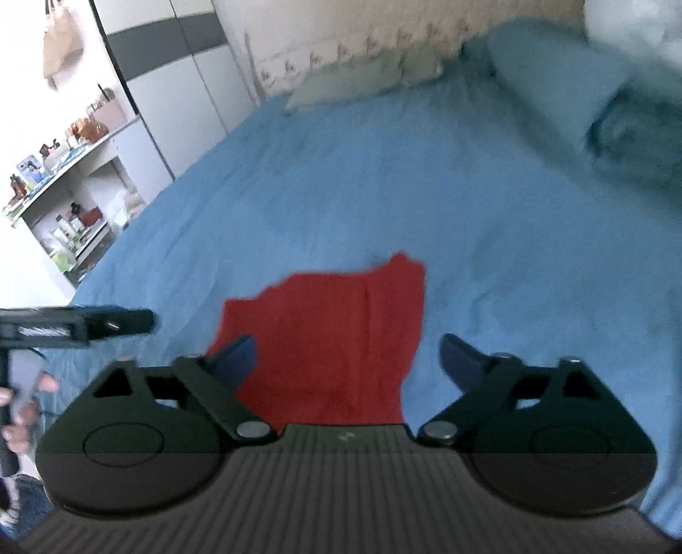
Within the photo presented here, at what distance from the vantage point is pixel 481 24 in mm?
1004

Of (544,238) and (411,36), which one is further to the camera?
(411,36)

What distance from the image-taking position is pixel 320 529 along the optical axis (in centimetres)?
3.5

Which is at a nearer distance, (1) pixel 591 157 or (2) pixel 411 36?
(1) pixel 591 157

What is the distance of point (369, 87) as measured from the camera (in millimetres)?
1103

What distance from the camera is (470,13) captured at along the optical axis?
0.985 m

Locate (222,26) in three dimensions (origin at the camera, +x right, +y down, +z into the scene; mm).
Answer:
(-788, -1575, 1461)

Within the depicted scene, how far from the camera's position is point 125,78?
0.948 metres

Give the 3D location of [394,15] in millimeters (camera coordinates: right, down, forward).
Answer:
(227, -1184, 1094)

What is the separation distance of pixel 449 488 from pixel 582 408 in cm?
4.1

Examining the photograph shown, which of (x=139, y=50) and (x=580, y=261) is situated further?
(x=139, y=50)

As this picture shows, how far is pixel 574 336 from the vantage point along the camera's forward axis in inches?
10.36

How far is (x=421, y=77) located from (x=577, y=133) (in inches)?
33.05

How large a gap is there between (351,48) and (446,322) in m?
1.452

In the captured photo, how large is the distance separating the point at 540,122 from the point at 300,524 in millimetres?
761

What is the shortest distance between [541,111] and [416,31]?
967mm

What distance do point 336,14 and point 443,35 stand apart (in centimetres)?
52.2

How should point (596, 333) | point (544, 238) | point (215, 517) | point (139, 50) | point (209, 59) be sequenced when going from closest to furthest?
point (215, 517) < point (596, 333) < point (544, 238) < point (139, 50) < point (209, 59)

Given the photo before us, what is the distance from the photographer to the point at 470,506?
0.122 feet

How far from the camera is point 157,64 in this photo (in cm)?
109.8

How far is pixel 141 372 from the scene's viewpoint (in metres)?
0.075

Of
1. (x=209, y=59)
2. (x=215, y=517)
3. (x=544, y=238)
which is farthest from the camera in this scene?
(x=209, y=59)

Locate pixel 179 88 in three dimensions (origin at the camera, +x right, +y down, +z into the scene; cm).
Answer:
(-83.2, -92.0, 123.5)
